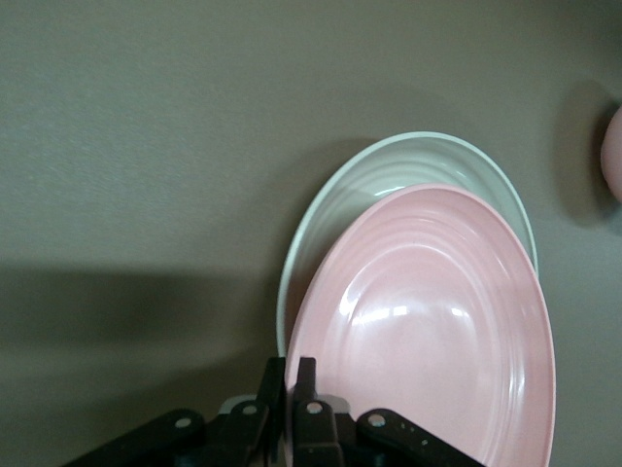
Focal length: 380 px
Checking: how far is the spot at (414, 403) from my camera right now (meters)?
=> 0.187m
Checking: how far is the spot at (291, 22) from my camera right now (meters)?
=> 0.195m
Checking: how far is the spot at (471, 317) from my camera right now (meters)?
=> 0.205m
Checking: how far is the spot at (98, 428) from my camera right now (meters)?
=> 0.159m
